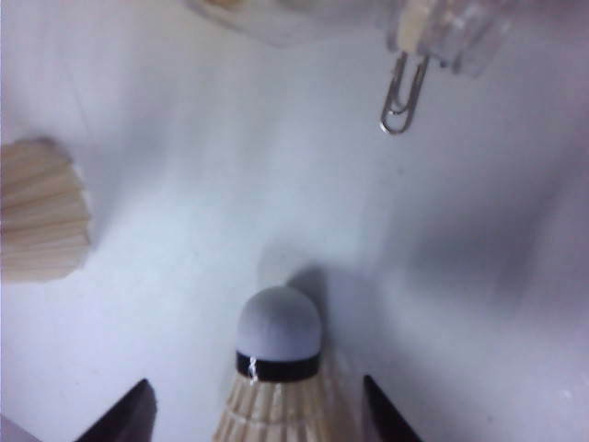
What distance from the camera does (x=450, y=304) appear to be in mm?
129

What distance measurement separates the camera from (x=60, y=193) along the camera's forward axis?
0.525 ft

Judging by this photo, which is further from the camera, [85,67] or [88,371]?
[88,371]

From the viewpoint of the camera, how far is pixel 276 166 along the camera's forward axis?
14.2cm

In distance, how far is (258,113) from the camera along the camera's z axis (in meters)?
0.140

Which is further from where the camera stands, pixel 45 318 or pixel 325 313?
pixel 45 318

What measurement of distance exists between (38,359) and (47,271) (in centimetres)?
7.7

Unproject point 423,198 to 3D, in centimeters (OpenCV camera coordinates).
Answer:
(3.7, -0.6, 12.5)

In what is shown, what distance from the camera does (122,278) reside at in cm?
18.1

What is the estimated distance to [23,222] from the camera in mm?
146

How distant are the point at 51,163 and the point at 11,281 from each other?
0.052 metres

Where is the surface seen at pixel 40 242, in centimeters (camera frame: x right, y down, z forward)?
(-9.5, 0.8, 15.3)

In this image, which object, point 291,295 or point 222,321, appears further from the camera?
point 222,321

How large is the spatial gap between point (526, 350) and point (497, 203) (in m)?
0.045

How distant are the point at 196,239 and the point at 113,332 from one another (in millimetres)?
69

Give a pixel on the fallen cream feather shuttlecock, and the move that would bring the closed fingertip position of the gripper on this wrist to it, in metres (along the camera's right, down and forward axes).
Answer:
(277, 369), offset (0.002, 0.007, 0.028)

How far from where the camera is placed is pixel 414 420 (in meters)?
0.142

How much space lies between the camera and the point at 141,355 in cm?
18.7
